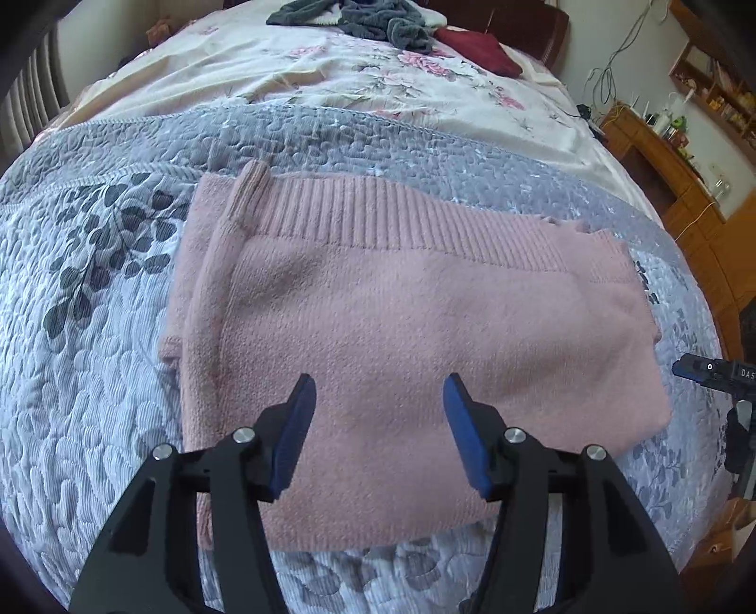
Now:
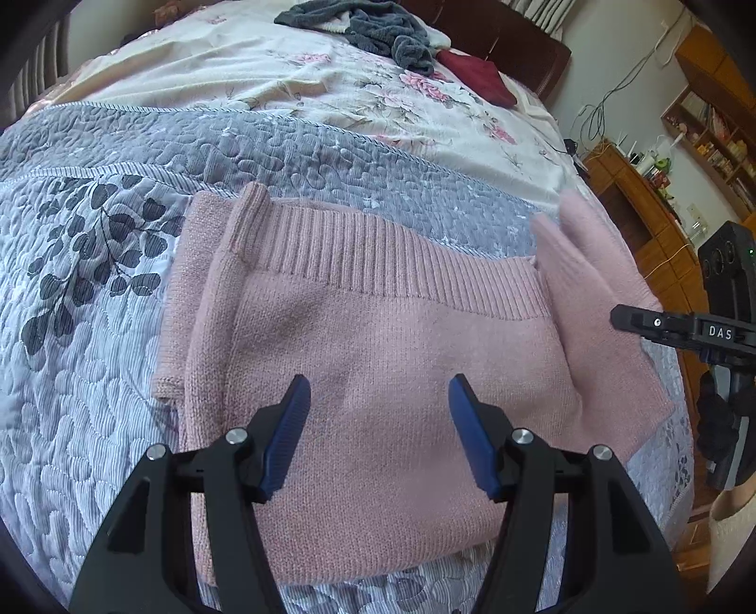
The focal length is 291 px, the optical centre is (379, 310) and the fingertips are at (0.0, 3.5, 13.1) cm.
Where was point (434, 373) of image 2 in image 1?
[445, 320]
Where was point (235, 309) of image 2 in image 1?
[232, 268]
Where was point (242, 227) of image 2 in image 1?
[241, 198]
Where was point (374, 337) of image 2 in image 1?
[378, 286]
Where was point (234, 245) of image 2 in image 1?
[233, 214]
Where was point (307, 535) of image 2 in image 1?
[301, 494]
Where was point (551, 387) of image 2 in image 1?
[579, 336]
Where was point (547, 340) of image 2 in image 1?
[570, 291]
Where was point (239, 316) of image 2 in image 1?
[236, 275]
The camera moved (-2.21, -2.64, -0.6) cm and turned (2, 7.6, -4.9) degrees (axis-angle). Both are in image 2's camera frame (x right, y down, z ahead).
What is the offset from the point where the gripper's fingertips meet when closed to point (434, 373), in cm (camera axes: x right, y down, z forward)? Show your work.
Match in image 1: (445, 320)
Lens distortion: small
Corrected for the turn = (445, 320) rotated by (-2, -7.6, 4.9) degrees = (404, 334)
Shift in y = 334 - 373 = -39 px
Pixels from centre = 334 - 310 = 24 px
Depth = (focal length · move down - pixels from centre · move ahead) / shift = (291 · (-2.64) - 24 · (-0.6)) / (-39) = (-768.24 - (-14.4)) / (-39) = -753.84 / (-39) = 19.3 cm
Right of the camera ≈ 3.8 cm
Down from the camera ≈ 4.3 cm
From the fingertips = (right, down, depth) - fingertips = (3.8, 4.3, 19.3) - (0.0, 3.5, 13.1) = (3.8, 0.8, 6.2) cm
If I closed now, would that point be between the fingertips? no
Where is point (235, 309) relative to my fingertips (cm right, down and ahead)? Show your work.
Match in image 1: (232, 268)
Lens distortion: noticeable, but triangulation still works here
Corrected for the turn = (232, 268) rotated by (-2, -7.6, 4.9) degrees = (185, 260)
Shift in x = 185 - 235 = -50 px
Pixels from centre = 185 - 379 = -194 px
Depth = (focal length · move right - pixels from centre · move ahead) / shift = (291 · (-2.21) - (-194) · (-0.6)) / (-50) = (-643.11 - 116.4) / (-50) = -759.51 / (-50) = 15.2 cm
Right of the camera ≈ -8.3 cm
Down from the camera ≈ -0.1 cm
From the fingertips = (right, down, depth) - fingertips = (-8.3, -0.1, 15.2) - (0.0, 3.5, 13.1) = (-8.3, -3.6, 2.1) cm
If I closed now, would that point be between the fingertips? no
